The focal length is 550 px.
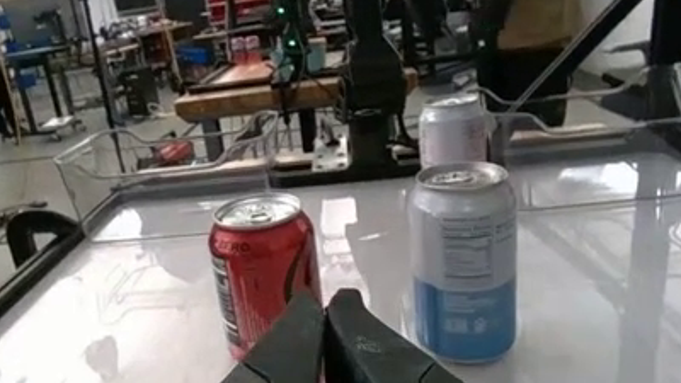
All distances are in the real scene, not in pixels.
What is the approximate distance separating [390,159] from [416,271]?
41.0cm

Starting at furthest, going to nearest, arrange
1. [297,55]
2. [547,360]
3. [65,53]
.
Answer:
[65,53], [297,55], [547,360]

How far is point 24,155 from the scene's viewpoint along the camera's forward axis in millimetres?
3986

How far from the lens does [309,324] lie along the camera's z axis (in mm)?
87

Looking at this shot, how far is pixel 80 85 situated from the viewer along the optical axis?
458.8cm

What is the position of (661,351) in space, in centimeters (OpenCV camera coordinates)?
(20.5, 10.4, 37.4)

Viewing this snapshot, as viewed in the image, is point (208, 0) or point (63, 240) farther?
point (208, 0)

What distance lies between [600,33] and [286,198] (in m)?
0.517

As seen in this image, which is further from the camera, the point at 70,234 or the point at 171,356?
the point at 70,234

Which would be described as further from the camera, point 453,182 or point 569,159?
point 569,159

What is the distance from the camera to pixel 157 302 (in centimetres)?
49.1

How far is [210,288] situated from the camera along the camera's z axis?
508 mm

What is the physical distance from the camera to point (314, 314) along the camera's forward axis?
0.300 feet

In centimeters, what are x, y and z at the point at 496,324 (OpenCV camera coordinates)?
(9.6, 8.3, 35.3)

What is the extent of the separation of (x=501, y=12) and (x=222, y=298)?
339 millimetres

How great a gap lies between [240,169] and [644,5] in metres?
0.545

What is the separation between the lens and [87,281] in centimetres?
54.8

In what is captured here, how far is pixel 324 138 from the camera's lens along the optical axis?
897mm

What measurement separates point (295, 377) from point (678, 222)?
582 millimetres

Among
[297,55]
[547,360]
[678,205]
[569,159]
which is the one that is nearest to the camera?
[547,360]

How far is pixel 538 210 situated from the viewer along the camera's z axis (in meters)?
0.613

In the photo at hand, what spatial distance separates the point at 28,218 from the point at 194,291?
0.941ft

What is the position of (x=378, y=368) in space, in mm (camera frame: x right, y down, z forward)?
(5, 23, 73)
